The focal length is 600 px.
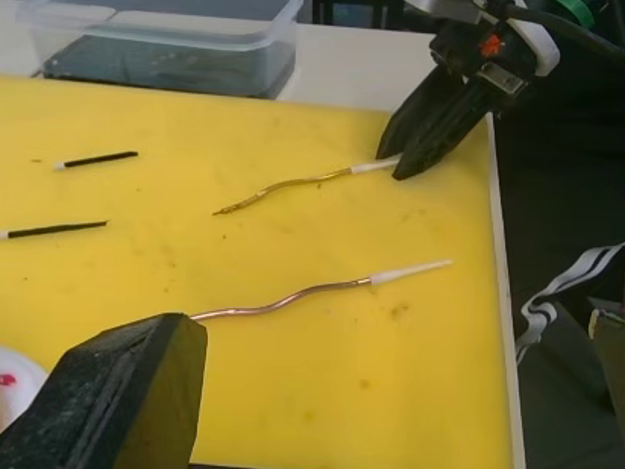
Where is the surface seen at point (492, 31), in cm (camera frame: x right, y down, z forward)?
(9.8, -11.1, 33.2)

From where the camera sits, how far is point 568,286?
2.733ft

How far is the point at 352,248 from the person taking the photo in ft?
1.059

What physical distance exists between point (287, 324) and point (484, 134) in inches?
8.98

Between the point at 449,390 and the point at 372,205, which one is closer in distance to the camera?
the point at 449,390

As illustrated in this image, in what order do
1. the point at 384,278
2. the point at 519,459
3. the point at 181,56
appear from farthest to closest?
the point at 181,56
the point at 384,278
the point at 519,459

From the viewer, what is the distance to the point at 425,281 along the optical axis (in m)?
0.302

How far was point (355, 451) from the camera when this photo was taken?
8.82 inches

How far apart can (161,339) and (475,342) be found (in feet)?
0.704

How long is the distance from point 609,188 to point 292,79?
0.586m

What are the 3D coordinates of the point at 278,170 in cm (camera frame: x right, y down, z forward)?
(-2.1, -4.0, 38.5)

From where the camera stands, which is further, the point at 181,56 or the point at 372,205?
the point at 181,56

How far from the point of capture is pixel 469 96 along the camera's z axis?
1.178 feet

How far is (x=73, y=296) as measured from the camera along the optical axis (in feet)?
0.959

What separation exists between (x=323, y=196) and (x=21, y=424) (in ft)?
0.991

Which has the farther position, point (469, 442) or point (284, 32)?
point (284, 32)

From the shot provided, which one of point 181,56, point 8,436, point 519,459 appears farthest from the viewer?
point 181,56

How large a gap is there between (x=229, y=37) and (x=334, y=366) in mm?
295

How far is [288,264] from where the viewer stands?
312 mm

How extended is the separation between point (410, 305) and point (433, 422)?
6.8 centimetres

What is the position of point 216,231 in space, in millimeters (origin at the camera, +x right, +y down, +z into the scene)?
(-53, -1, 334)

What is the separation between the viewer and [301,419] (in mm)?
235

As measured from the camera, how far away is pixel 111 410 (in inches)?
2.56
